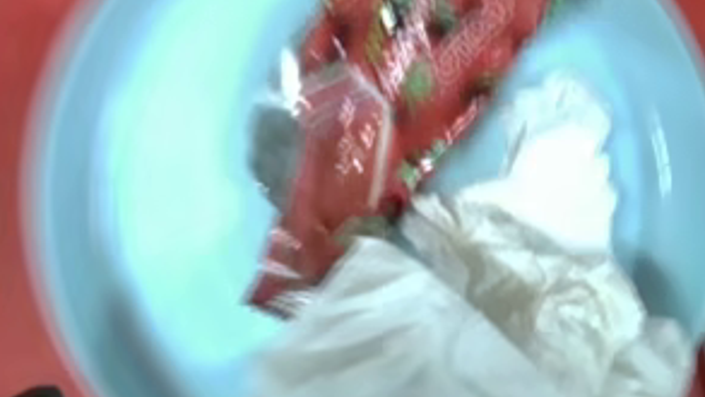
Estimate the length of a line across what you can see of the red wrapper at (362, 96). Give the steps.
Actual span ≈ 4.8 cm
Edges: (301, 48), (437, 155)
Apparent span = sqrt((437 - 301)^2 + (155 - 48)^2) = 173 px
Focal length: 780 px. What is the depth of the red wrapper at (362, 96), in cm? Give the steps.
Depth = focal length * actual span / apparent span = 780 * 4.8 / 173 = 21.6 cm
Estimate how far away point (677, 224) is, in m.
0.238
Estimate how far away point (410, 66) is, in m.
0.218
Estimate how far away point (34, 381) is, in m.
0.204
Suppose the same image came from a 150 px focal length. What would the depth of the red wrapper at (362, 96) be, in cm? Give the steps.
Depth = focal length * actual span / apparent span = 150 * 4.8 / 173 = 4.2 cm
